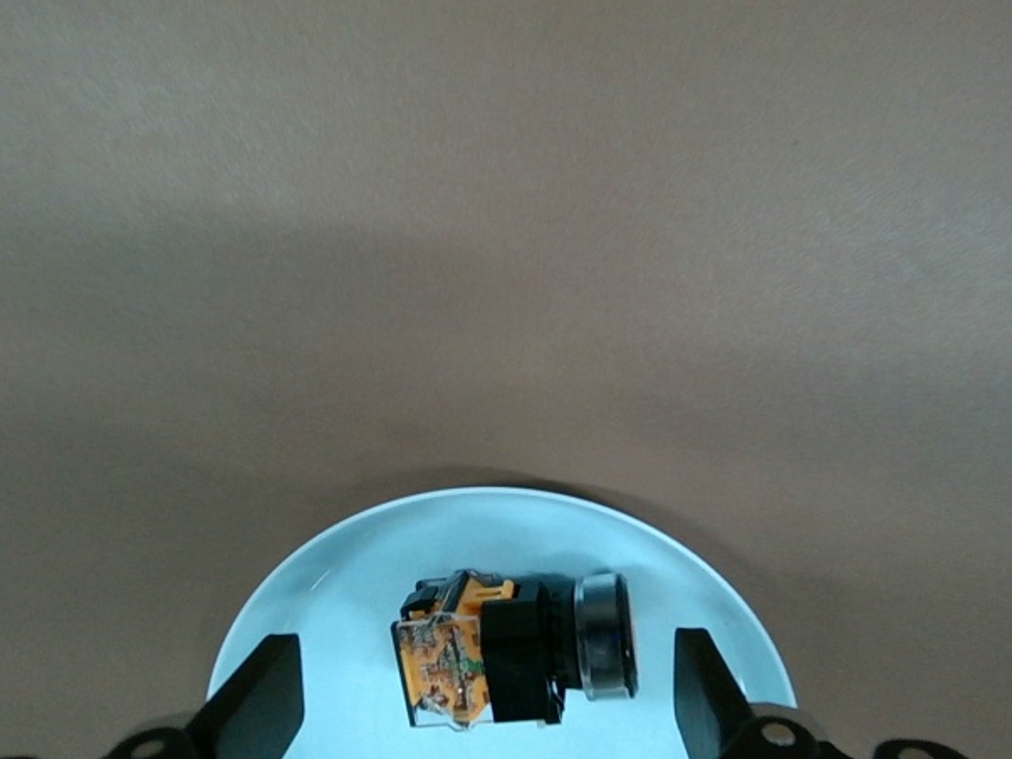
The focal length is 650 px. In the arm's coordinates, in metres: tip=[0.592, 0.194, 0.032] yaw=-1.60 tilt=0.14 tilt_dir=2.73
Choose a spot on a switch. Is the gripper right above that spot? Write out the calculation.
Switch: pixel (494, 654)
Spot straight below the gripper: (499, 606)
Offset right in the image ≈ -0.002 m
Offset up in the image ≈ -0.010 m
Image right, in the arm's axes = (cos(yaw), sin(yaw)) = (cos(-1.60), sin(-1.60)) = (-0.029, -1.000)
Image up, in the arm's axes = (-sin(yaw), cos(yaw)) = (1.000, -0.029)
Move = offset right × image right + offset up × image up = -0.002 × (-0.029, -1.000) + (-0.010) × (1.000, -0.029) = (-0.010, 0.002) m
Target = tip + move = (0.592, 0.194) + (-0.010, 0.002) = (0.582, 0.196) m
Length of the move = √((-0.010)² + 0.002²) = 0.010 m
Lined up (within 0.02 m)? 0.010 < 0.02, so yes
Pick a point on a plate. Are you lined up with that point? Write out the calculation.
Plate: pixel (334, 603)
Spot straight below the gripper: (499, 606)
Offset right in the image ≈ -0.056 m
Offset up in the image ≈ -0.012 m
Image right, in the arm's axes = (cos(yaw), sin(yaw)) = (cos(-1.60), sin(-1.60)) = (-0.029, -1.000)
Image up, in the arm's axes = (-sin(yaw), cos(yaw)) = (1.000, -0.029)
Move = offset right × image right + offset up × image up = -0.056 × (-0.029, -1.000) + (-0.012) × (1.000, -0.029) = (-0.010, 0.056) m
Target = tip + move = (0.592, 0.194) + (-0.010, 0.056) = (0.582, 0.250) m
Length of the move = √((-0.010)² + 0.056²) = 0.057 m
Lined up (within 0.02 m)? 0.057 ≥ 0.02, so no
